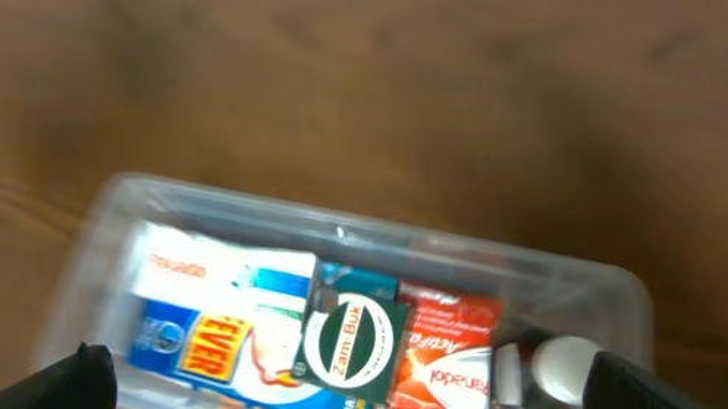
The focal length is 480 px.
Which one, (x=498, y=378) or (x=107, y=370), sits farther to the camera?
(x=498, y=378)

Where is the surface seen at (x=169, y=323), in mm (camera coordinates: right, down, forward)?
(-135, 82, 323)

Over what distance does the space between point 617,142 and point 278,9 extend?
333 mm

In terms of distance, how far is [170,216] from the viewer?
319 mm

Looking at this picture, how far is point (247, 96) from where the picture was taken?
43.5cm

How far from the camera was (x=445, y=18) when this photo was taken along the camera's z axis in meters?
0.451

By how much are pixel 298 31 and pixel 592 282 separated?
13.43 inches

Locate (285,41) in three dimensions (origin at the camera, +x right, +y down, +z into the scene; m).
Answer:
(-0.075, -0.155, 0.455)

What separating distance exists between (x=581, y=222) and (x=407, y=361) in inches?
6.98

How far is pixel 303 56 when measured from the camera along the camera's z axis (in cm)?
44.7

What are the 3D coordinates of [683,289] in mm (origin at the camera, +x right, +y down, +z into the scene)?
(230, 62, 347)

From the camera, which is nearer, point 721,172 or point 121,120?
point 721,172

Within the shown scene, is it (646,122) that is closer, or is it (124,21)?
(646,122)

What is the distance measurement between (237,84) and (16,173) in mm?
217

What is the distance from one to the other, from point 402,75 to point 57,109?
32.9 cm

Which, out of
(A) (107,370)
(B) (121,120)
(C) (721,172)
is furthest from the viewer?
(B) (121,120)

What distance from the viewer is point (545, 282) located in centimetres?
28.9

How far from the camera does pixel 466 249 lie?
0.272m

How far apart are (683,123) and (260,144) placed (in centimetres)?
35.3

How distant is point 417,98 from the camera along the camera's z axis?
42.1cm

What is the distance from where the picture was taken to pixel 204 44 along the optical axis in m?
0.461

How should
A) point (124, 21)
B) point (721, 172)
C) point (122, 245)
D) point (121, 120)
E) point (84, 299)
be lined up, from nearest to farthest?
point (84, 299), point (122, 245), point (721, 172), point (121, 120), point (124, 21)

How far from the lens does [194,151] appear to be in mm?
418
